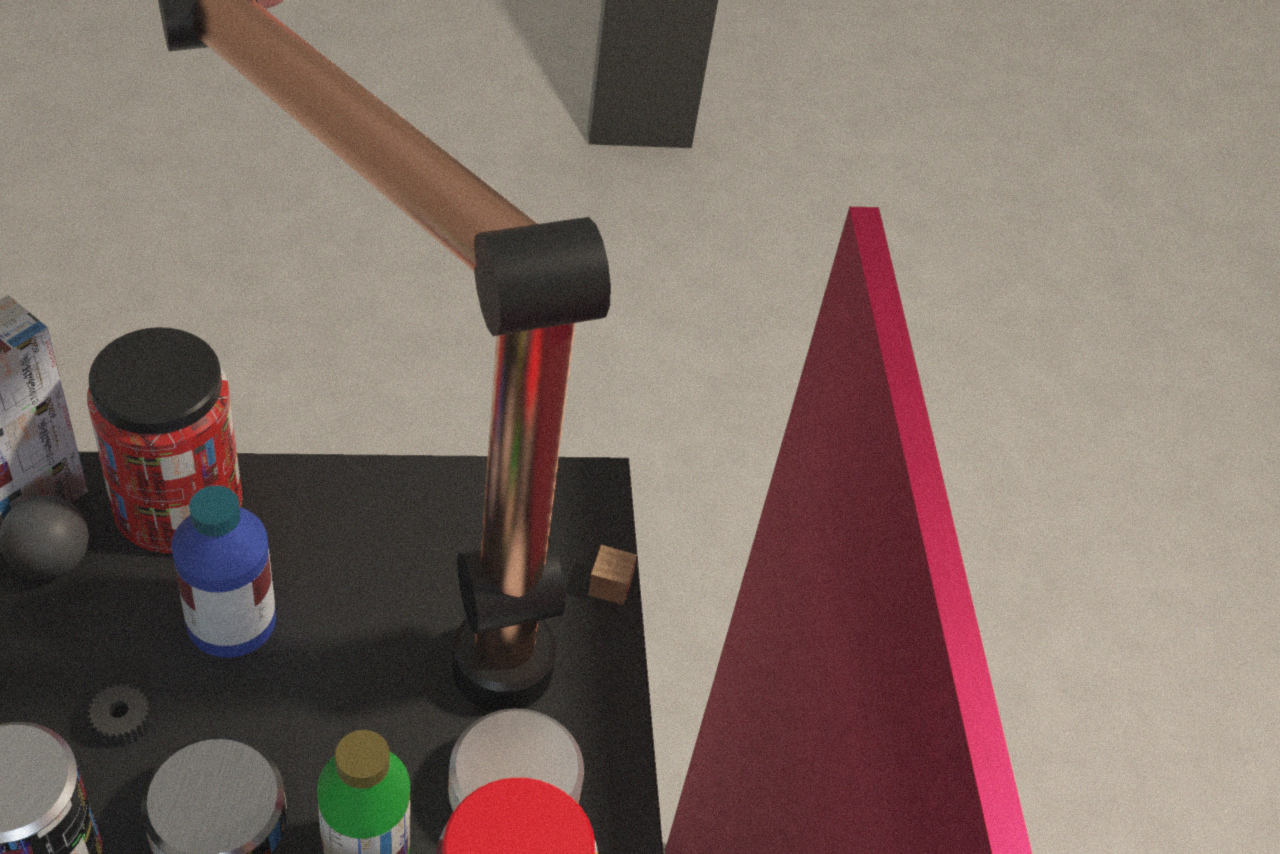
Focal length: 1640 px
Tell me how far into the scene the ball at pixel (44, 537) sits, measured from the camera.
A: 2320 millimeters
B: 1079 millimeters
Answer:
B
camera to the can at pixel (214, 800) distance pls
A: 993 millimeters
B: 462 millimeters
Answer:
A
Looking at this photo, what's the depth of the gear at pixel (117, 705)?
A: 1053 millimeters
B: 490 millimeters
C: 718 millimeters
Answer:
A
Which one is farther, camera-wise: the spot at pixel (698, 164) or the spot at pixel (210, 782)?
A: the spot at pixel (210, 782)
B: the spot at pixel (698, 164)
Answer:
B
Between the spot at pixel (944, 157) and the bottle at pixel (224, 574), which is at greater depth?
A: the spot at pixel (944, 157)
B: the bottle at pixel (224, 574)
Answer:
A
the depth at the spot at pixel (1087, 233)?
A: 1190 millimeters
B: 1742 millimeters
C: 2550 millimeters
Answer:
C
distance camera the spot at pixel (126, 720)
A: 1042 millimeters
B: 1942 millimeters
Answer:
A
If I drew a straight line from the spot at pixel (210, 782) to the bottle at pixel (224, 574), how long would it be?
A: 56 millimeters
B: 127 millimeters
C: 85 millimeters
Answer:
B
